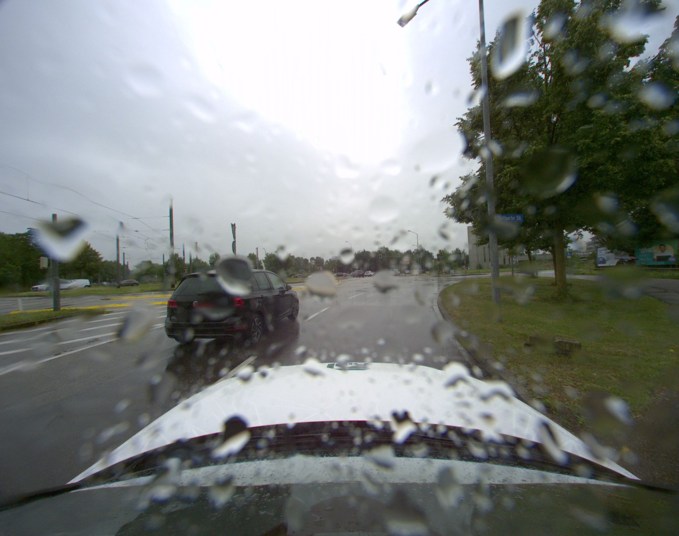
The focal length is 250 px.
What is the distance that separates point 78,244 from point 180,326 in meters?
77.7

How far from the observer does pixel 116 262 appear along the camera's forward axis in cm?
3586

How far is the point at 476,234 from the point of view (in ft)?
58.1

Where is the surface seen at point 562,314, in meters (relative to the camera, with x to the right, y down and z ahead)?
(6.42, 1.39, 7.47)

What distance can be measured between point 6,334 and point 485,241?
21.4 m

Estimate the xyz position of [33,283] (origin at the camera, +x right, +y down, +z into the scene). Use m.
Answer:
(-76.73, 4.03, 62.80)

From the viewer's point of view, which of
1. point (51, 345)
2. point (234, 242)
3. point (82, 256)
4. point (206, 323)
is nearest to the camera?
point (206, 323)

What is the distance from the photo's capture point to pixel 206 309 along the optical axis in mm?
4145

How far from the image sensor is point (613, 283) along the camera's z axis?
15615mm

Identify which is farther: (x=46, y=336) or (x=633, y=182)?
(x=633, y=182)

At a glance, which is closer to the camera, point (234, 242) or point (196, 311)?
point (196, 311)

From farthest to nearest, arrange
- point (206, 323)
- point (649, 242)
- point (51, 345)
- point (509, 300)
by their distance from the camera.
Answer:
point (649, 242)
point (509, 300)
point (51, 345)
point (206, 323)

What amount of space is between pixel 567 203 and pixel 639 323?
5.30m

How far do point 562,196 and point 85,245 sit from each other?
3253 inches

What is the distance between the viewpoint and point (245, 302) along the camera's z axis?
15.3 feet

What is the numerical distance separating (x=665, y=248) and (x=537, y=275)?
16.4 m

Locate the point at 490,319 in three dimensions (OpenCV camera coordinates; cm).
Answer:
(380, 137, 660)

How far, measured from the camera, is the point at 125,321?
315 inches

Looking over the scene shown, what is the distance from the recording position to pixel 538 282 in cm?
1951

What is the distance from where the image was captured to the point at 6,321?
7001mm

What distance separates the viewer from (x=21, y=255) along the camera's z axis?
5640 cm

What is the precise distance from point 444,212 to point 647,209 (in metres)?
34.5

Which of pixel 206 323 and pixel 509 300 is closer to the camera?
pixel 206 323
